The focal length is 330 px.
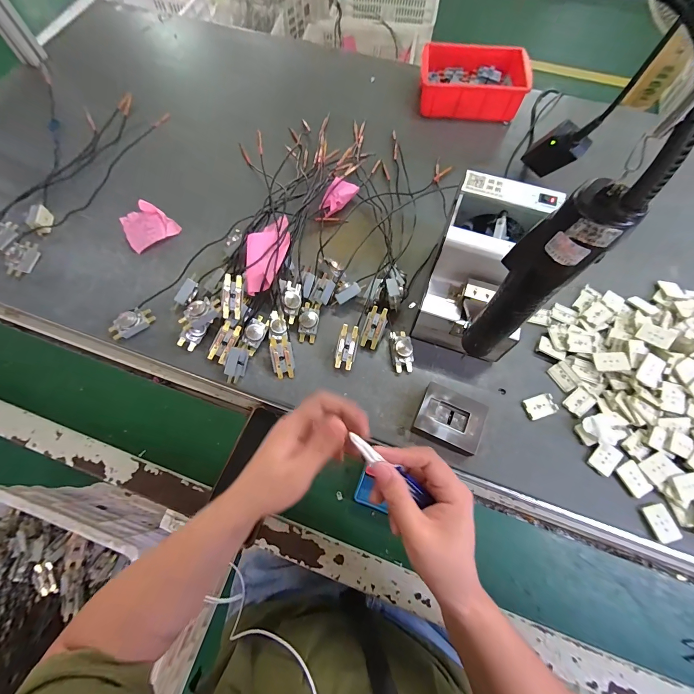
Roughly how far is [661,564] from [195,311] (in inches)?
26.54

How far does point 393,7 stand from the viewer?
5.516ft

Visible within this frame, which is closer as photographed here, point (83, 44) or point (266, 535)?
point (266, 535)

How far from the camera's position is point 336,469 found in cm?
43.8

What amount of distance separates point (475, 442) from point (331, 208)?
16.01 inches

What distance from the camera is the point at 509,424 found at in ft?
1.419

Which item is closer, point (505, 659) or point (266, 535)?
point (505, 659)

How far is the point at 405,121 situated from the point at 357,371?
568 mm

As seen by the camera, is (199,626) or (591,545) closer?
(591,545)

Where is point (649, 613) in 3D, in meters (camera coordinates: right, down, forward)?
(0.353, 0.311, 0.387)

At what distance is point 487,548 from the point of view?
420 mm

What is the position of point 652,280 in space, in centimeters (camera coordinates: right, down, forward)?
(46.7, -10.1, 50.6)

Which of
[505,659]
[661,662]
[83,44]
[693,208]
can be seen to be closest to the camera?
[505,659]

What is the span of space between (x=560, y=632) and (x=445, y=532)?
28.2cm

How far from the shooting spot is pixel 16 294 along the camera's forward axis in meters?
0.509

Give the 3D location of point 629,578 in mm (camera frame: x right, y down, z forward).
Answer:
(338, 277, 397)

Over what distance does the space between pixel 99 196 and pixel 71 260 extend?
0.443 feet

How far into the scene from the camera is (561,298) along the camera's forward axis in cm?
50.7

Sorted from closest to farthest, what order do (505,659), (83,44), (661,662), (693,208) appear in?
(505,659)
(661,662)
(693,208)
(83,44)

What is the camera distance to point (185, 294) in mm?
478

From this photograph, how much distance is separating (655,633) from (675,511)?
0.459 feet

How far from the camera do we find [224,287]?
1.482 feet

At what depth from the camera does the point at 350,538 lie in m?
0.418
